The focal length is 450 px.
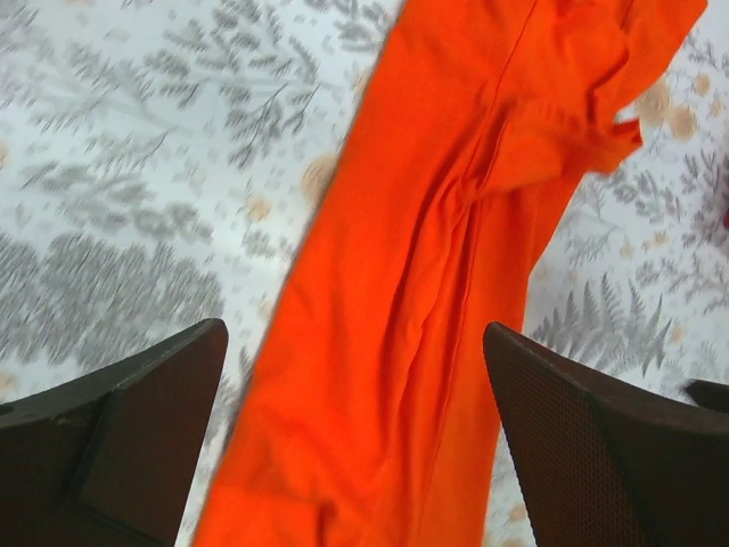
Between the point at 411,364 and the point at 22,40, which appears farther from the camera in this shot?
the point at 411,364

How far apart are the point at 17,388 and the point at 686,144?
1.772 feet

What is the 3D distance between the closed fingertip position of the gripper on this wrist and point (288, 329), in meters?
0.152

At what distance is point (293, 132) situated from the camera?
0.288 m

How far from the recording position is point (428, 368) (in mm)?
323

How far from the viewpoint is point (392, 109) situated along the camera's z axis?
29.6 cm

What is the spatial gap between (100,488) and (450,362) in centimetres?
27.5

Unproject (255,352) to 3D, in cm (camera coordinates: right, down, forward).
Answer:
(-6.7, 5.0, 30.0)

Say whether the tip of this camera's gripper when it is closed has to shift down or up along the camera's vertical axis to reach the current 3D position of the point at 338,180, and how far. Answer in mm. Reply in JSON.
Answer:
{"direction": "up", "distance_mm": 81}

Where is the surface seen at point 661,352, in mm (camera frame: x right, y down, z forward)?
(287, 70, 415)

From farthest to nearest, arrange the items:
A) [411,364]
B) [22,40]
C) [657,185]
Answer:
[657,185]
[411,364]
[22,40]

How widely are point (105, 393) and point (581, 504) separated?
0.094 m

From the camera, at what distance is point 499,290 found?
333mm

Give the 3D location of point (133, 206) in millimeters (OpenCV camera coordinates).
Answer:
(-133, -42, 266)

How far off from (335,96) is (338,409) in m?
0.212

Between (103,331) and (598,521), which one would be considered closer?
(598,521)

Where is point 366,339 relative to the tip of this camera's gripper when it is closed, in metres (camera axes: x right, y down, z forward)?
(0.009, 0.023, 0.153)

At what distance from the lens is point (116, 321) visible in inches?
10.70

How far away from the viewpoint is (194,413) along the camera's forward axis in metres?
0.123

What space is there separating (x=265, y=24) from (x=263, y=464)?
28.2cm

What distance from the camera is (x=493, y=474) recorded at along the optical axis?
0.375 m

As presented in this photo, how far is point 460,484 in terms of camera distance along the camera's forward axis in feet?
1.174

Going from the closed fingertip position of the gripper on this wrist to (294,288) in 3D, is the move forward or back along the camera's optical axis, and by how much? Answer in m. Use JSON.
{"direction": "forward", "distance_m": 0.144}

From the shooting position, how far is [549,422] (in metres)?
0.099

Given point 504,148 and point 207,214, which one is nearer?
point 207,214

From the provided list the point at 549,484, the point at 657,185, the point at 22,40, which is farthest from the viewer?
the point at 657,185

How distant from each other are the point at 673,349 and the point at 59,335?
0.504 metres
